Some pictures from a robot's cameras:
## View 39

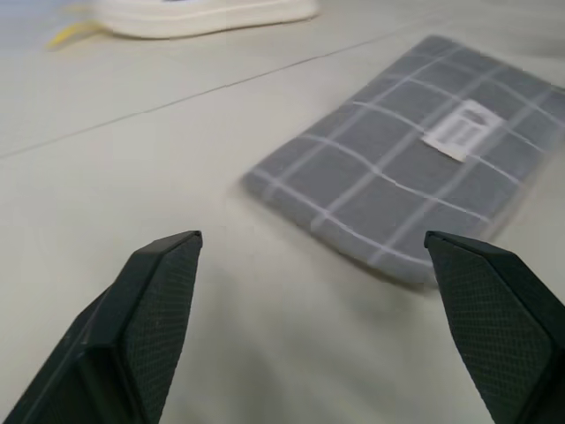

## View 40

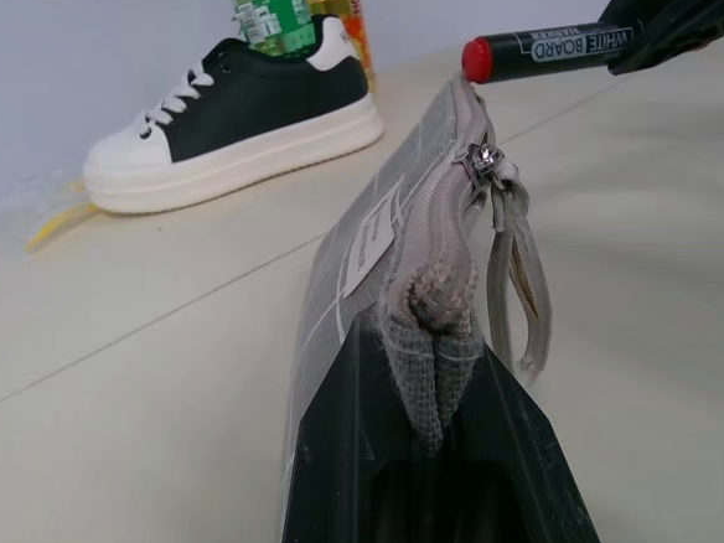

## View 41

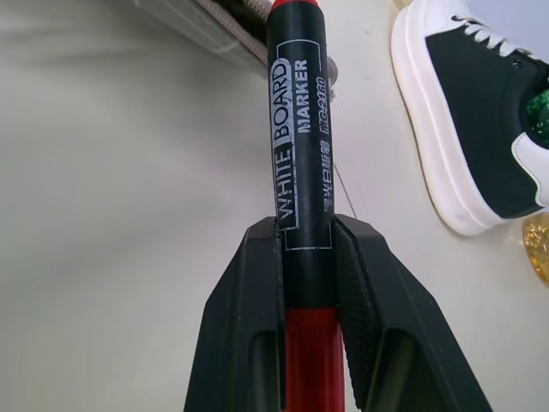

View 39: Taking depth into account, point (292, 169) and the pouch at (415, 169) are seven centimetres apart.
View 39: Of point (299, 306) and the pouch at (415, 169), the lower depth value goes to point (299, 306).
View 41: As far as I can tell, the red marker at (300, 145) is nine centimetres from the camera.
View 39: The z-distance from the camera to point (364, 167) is nineteen centimetres.
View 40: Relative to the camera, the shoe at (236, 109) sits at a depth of thirty-nine centimetres.
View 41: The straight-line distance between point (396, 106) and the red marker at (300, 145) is twenty-eight centimetres.
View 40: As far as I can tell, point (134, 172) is thirty-nine centimetres from the camera.
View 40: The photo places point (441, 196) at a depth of nine centimetres.
